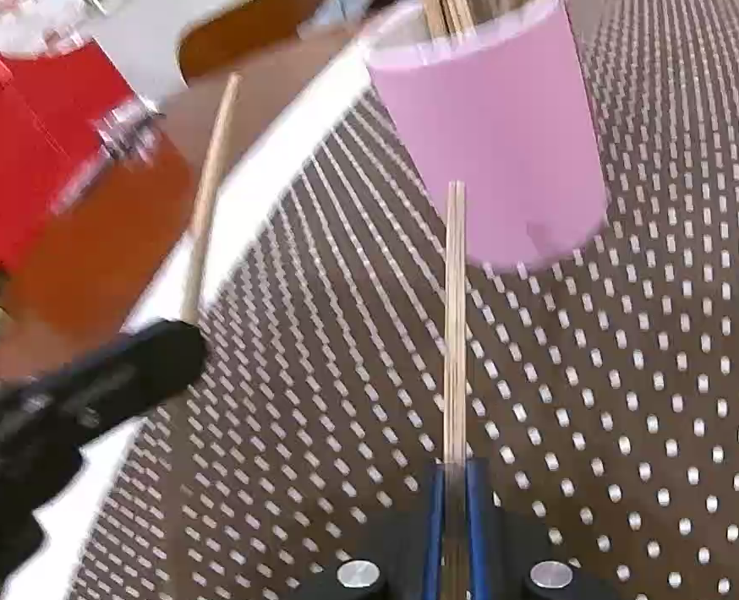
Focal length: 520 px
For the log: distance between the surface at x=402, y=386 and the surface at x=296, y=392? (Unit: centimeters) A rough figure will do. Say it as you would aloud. six centimetres
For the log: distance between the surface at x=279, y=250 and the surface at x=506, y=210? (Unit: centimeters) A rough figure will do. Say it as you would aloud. eighteen centimetres
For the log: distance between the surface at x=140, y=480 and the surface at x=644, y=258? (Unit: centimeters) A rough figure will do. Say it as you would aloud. twenty-nine centimetres
